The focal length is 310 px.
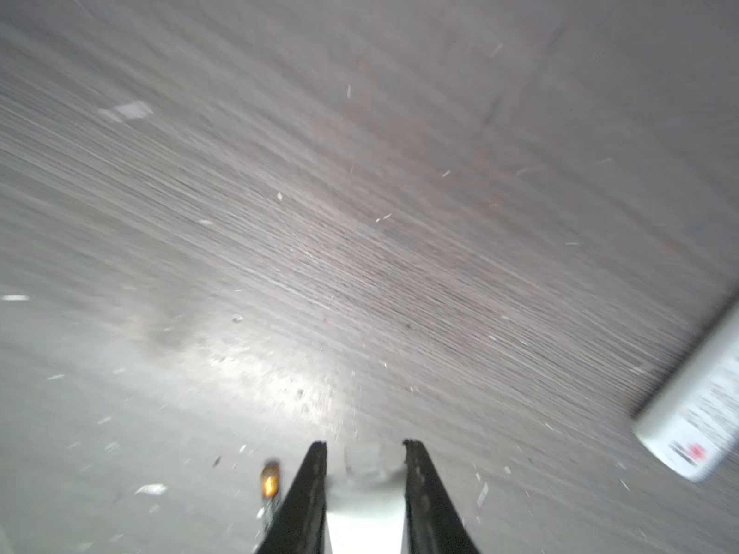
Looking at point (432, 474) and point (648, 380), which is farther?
point (648, 380)

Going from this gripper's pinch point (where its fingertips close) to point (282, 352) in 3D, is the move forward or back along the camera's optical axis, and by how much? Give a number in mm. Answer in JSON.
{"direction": "forward", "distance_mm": 96}

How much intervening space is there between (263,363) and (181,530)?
5.13 inches

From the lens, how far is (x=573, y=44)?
170 millimetres

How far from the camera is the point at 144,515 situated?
205 millimetres

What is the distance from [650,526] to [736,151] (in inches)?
10.27

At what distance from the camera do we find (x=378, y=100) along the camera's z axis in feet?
0.55

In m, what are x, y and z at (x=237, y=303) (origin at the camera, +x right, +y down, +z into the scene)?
(-0.078, 0.015, 0.182)

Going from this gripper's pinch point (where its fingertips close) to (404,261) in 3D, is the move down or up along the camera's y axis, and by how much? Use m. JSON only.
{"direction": "up", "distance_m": 0.060}

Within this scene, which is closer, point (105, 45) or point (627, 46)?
point (105, 45)

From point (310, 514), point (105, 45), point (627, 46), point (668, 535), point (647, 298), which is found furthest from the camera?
point (668, 535)

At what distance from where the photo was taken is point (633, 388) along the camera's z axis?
0.715ft

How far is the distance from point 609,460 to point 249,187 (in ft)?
0.99

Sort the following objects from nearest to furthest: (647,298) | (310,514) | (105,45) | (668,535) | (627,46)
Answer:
1. (310,514)
2. (105,45)
3. (627,46)
4. (647,298)
5. (668,535)

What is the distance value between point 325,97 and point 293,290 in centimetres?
10.0

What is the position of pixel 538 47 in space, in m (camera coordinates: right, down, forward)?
(0.091, -0.115, 0.169)

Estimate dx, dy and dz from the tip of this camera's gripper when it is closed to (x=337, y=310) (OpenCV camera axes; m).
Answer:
(-0.017, -0.033, 0.094)

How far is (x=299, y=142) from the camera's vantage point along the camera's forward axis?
16.8cm

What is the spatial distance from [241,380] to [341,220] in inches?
4.35

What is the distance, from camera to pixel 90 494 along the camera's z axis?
7.80 inches

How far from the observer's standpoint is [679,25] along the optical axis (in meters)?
0.17

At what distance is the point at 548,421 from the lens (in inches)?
8.55

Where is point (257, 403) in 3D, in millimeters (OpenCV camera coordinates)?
(-71, 75, 195)

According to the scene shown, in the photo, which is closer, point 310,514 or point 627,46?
point 310,514

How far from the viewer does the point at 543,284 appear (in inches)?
7.73

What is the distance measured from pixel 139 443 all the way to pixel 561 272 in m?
0.28

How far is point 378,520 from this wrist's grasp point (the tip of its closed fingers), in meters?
0.02
